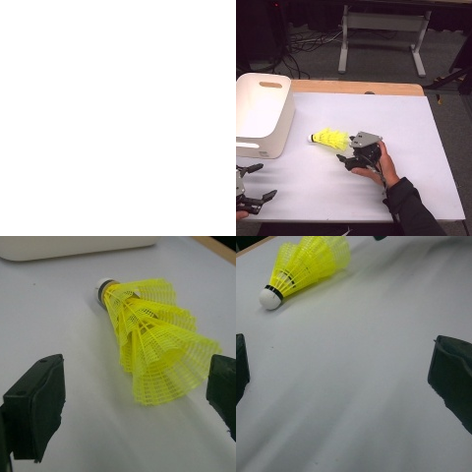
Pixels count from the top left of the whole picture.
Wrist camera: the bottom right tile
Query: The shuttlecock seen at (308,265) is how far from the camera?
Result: roughly 26.5 centimetres
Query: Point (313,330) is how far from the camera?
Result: roughly 22.6 centimetres
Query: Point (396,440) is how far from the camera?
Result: roughly 13.9 centimetres
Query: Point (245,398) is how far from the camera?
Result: roughly 16.9 centimetres
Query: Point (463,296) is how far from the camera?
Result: roughly 24.4 centimetres
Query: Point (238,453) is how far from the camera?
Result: roughly 13.7 centimetres
